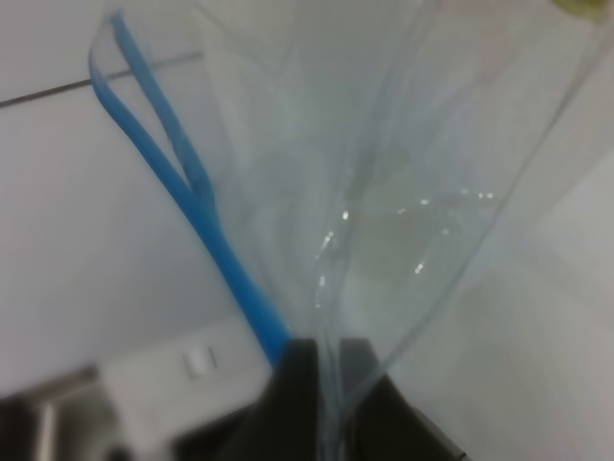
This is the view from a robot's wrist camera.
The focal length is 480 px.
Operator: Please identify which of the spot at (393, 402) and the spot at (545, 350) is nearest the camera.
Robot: spot at (393, 402)
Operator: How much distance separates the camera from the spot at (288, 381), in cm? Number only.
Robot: 9.2
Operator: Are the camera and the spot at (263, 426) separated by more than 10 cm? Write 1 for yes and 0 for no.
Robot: 0
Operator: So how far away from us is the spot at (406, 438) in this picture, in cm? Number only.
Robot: 7.6
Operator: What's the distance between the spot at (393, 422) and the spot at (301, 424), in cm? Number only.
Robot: 1.5
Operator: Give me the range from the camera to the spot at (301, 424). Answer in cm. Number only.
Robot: 8.0
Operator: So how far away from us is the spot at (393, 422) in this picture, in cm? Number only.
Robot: 8.1
